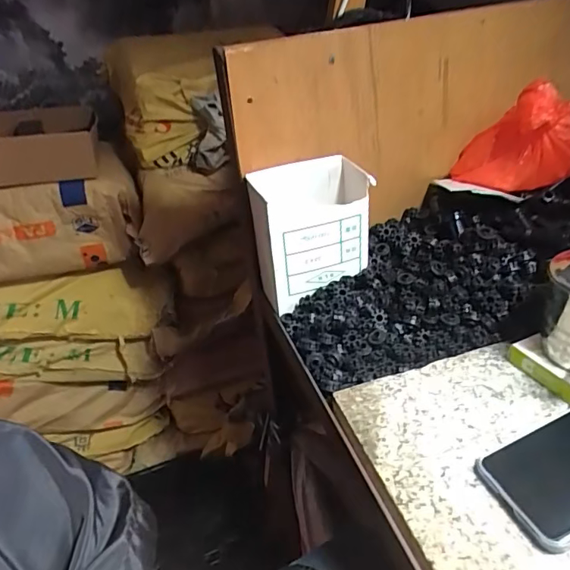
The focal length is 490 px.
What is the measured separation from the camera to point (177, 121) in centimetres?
97.3

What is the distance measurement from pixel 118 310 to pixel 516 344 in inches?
32.72

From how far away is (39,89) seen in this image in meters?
1.290

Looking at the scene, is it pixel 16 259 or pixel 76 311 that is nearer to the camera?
pixel 16 259

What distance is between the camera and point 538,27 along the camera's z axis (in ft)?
1.810

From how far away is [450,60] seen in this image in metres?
0.545

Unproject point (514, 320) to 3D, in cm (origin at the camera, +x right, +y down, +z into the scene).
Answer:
(21.9, 3.4, 47.2)

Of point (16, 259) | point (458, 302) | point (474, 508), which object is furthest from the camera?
point (16, 259)

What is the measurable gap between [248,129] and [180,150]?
47.6 cm

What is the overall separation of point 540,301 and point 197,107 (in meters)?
0.704

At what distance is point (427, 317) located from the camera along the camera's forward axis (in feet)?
1.682

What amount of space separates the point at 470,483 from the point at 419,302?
0.219 metres

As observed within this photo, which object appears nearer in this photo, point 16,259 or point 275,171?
point 275,171

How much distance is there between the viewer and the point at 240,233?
3.195 feet

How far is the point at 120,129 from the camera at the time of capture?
4.326 feet

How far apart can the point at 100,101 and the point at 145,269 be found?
0.548 meters

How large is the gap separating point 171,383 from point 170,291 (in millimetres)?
286

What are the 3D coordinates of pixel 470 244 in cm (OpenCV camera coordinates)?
(20.5, -4.5, 54.4)

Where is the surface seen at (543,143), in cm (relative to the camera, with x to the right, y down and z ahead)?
(28.2, -15.4, 53.7)

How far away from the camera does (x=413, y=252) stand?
588mm

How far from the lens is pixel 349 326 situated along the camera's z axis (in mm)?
508

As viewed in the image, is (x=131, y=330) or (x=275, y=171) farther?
(x=131, y=330)

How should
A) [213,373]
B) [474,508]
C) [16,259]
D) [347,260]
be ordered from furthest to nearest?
1. [213,373]
2. [16,259]
3. [347,260]
4. [474,508]
